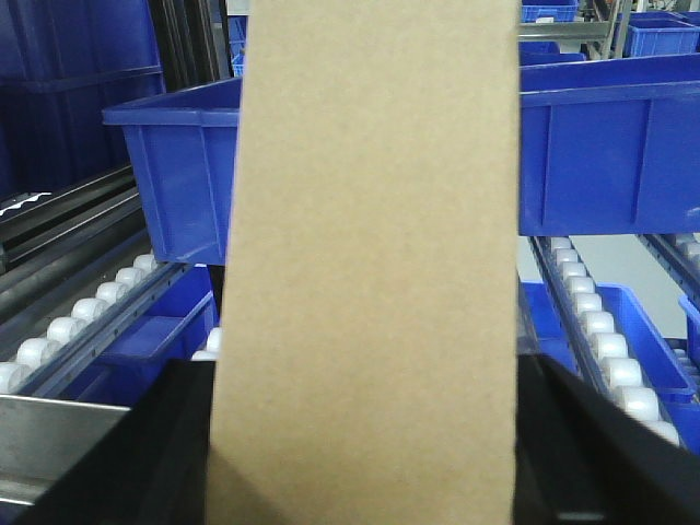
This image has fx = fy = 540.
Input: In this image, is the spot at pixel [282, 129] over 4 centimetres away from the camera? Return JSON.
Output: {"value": true}
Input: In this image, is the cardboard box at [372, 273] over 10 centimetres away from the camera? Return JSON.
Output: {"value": false}
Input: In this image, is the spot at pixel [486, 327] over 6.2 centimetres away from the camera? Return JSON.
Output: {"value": true}
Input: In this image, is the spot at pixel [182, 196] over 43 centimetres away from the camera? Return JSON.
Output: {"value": true}
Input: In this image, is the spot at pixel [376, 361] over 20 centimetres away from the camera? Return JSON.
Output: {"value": false}
